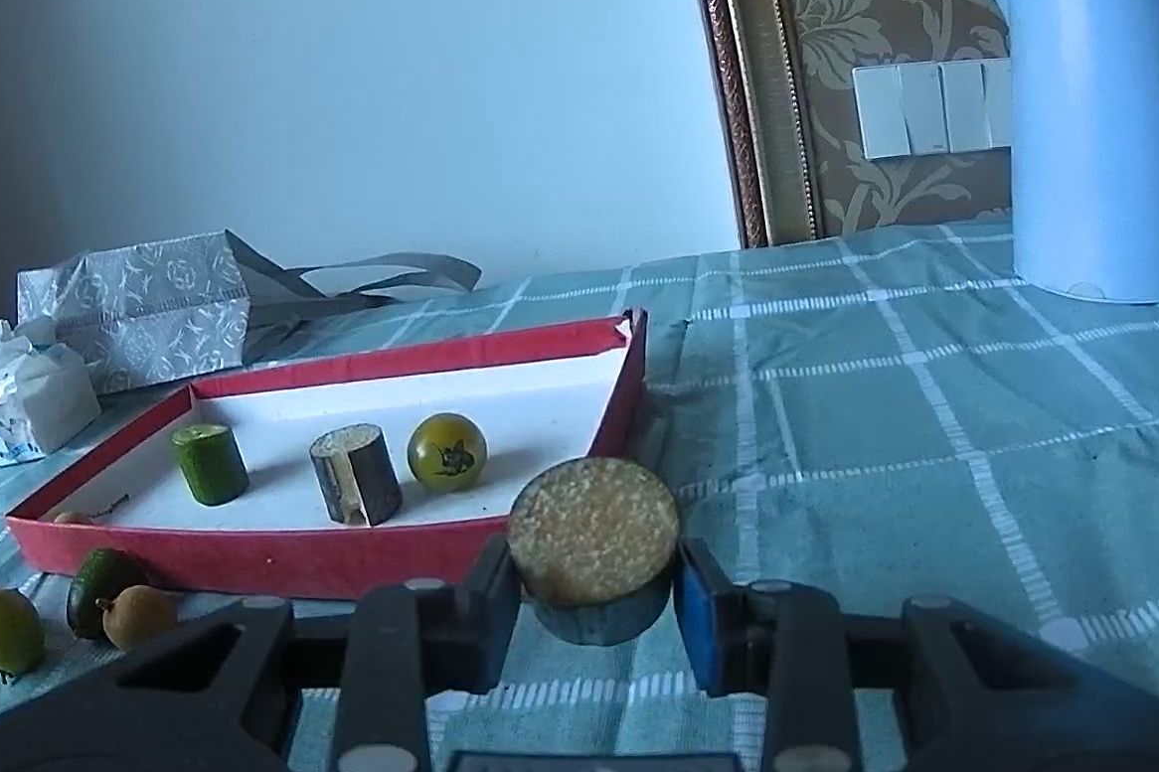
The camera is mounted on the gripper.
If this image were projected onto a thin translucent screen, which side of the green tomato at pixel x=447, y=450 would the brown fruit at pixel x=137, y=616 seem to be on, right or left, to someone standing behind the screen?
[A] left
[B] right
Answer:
B
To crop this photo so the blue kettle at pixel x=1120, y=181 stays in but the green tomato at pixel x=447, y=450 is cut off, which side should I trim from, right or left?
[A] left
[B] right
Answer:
A
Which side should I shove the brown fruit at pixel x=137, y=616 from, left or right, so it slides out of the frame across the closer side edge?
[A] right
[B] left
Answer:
A
